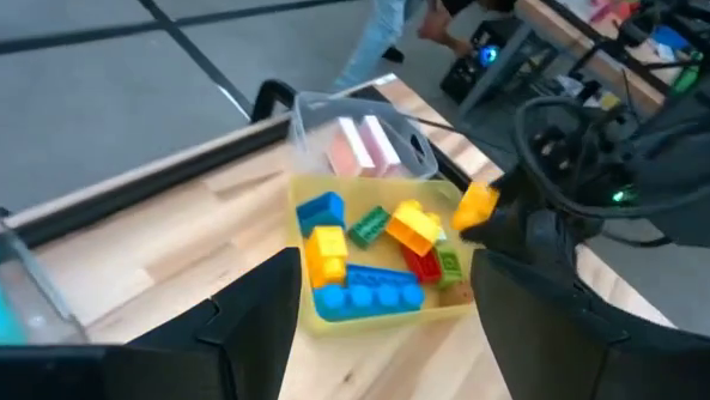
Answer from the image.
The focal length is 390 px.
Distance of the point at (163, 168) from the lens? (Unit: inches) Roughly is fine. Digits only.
18
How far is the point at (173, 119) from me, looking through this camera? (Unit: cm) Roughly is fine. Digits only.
160
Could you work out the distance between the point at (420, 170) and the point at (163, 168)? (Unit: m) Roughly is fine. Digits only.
0.35
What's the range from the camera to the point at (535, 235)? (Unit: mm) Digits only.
288
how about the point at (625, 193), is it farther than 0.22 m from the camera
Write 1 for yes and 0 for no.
1
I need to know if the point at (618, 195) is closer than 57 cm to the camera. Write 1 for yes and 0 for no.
1
